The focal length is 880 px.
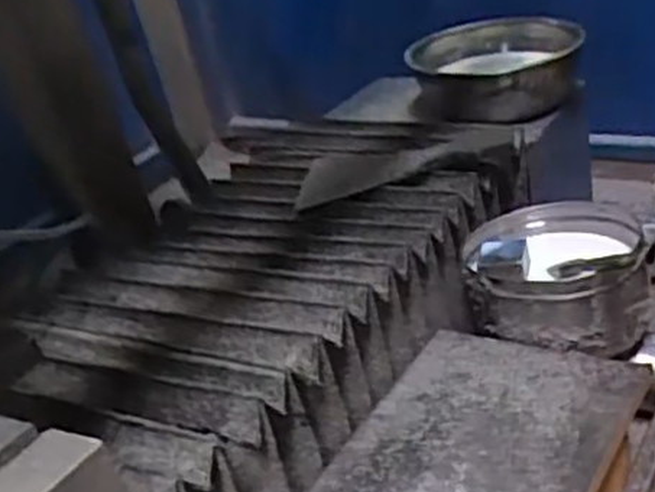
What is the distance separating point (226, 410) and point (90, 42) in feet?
1.99

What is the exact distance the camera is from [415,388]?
0.67 m

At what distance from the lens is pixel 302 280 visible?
68.4 cm

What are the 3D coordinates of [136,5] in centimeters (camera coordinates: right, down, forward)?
(-23.8, -30.8, 125.6)

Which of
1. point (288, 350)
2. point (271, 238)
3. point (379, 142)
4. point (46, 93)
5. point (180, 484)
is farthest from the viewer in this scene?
point (46, 93)

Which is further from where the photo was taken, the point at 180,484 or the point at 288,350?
the point at 288,350

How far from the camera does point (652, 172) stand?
1.11 meters

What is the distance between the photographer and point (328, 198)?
78.8cm

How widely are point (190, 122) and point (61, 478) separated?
42.24 inches

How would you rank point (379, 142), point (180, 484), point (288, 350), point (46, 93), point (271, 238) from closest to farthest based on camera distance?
point (180, 484)
point (288, 350)
point (271, 238)
point (379, 142)
point (46, 93)

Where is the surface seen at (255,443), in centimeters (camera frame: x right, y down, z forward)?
(-4.4, 12.4, 55.5)

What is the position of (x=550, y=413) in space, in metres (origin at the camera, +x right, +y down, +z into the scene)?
(0.160, 0.120, 0.608)

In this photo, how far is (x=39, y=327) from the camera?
2.268 feet

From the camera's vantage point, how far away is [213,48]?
4.565 ft

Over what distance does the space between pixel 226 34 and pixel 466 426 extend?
0.94 meters

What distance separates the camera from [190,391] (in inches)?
22.73

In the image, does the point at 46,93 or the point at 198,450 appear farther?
the point at 46,93

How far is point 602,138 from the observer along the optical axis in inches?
44.69

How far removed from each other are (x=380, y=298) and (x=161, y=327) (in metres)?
0.16

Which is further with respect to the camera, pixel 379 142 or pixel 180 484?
pixel 379 142

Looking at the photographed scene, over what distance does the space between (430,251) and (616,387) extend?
0.19 metres

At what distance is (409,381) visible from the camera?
2.237ft

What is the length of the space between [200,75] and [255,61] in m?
0.11
